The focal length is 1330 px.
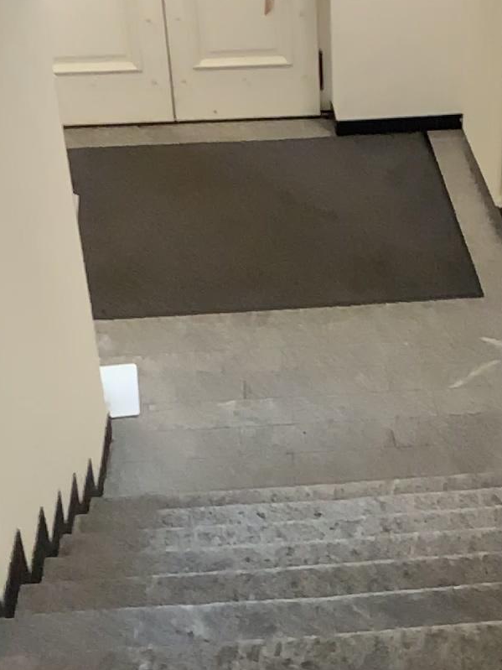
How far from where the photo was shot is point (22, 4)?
386cm

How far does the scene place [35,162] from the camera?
3895mm

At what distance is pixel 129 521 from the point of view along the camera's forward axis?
4.25 m

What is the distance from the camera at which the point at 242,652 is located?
2.69 meters

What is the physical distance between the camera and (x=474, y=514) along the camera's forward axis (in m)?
4.06

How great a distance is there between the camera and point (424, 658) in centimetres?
257

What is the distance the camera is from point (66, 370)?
401 cm
